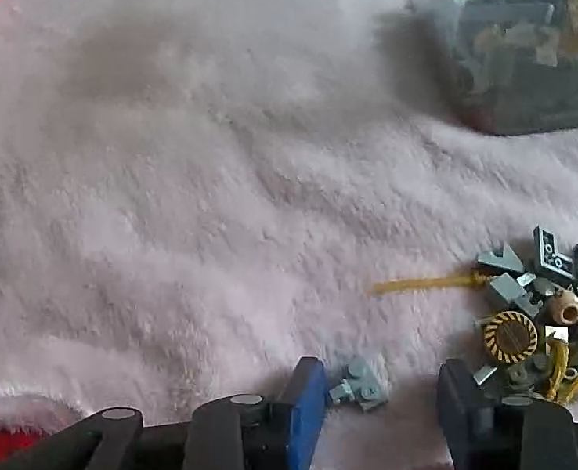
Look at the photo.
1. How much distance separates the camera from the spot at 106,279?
About 0.190 m.
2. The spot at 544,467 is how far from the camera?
About 0.074 m.
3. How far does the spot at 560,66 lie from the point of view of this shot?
About 0.202 m.
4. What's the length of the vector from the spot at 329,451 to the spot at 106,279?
About 0.095 m.
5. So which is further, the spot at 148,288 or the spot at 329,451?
The spot at 148,288.
